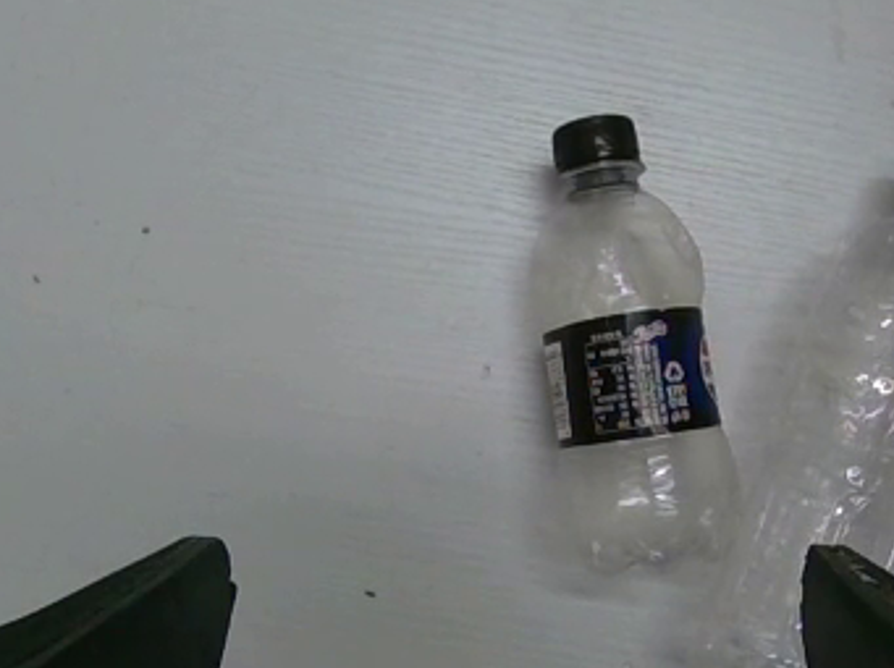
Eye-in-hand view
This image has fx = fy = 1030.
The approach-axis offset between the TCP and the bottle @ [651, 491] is 12 centimetres.
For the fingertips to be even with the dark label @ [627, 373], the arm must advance 15 centimetres.
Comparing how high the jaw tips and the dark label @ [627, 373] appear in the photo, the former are lower.
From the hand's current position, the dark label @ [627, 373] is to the right.
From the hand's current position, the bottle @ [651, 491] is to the right.
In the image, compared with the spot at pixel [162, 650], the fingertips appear higher.
